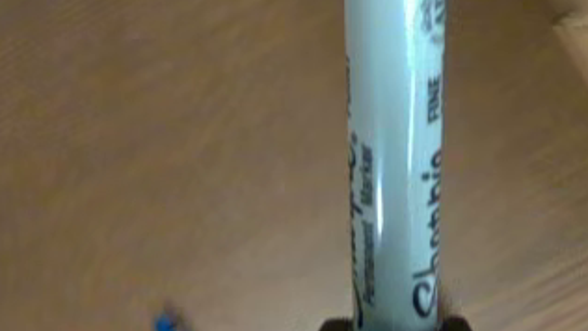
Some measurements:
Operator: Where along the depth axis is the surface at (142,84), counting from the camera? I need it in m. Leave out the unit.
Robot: 0.278
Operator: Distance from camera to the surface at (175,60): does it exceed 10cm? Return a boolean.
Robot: true
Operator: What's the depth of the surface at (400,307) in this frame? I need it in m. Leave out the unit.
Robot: 0.079
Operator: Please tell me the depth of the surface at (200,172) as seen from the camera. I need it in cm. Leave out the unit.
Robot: 27.9
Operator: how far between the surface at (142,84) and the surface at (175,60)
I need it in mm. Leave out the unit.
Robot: 20
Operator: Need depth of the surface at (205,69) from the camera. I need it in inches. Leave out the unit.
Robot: 10.4
